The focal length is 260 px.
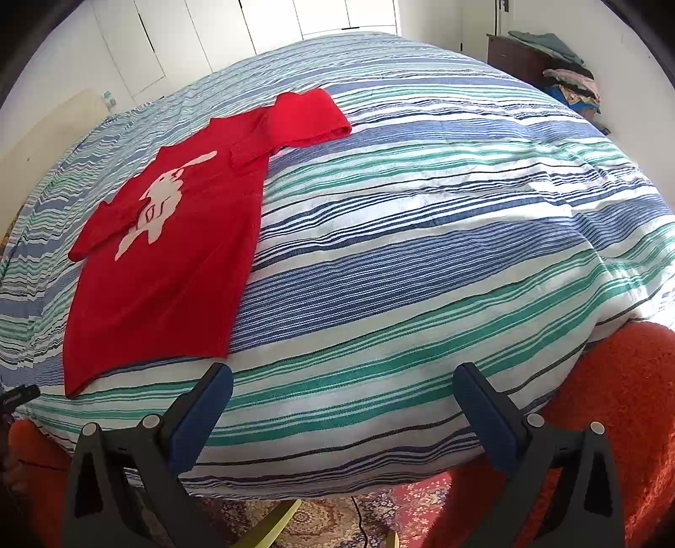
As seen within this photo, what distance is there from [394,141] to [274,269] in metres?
0.210

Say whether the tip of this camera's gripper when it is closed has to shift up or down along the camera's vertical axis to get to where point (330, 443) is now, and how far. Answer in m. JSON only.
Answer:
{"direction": "down", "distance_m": 0.047}

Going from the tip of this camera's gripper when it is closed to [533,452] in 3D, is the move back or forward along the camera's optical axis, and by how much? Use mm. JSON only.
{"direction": "back", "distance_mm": 79}

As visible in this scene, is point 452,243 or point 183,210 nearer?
point 452,243

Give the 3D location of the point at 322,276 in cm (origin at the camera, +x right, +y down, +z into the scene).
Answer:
(-1.4, -0.9, 18.3)

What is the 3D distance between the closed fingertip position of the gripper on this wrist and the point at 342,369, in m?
0.012

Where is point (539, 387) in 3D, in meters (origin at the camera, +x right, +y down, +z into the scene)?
(0.117, 0.058, 0.113)

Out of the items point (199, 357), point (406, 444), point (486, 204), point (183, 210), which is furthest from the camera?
point (183, 210)

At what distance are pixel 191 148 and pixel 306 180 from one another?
32.3 centimetres

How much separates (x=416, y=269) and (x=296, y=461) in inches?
5.62

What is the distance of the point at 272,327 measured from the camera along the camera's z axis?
16.5 centimetres

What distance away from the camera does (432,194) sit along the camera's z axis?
21.3 centimetres

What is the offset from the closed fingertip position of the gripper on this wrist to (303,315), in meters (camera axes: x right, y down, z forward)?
(-0.026, -0.020, 0.037)

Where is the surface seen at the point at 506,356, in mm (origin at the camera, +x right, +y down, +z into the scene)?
(95, 38, 124)

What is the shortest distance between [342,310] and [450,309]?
0.067 meters

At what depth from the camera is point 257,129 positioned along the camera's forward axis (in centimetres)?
32.4

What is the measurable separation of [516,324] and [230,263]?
0.218m

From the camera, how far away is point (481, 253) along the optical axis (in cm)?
16.9

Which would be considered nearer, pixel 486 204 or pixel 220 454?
pixel 220 454

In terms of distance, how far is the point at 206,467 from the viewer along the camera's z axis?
122 millimetres

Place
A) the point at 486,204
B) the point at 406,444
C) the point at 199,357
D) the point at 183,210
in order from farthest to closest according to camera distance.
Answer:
the point at 183,210, the point at 486,204, the point at 199,357, the point at 406,444

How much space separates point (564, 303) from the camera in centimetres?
12.6

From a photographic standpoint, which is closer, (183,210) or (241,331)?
(241,331)

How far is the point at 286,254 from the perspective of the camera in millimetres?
202

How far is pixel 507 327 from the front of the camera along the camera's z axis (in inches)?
5.14

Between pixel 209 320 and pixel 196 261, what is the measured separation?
0.073 metres

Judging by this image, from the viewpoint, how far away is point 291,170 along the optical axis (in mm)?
267
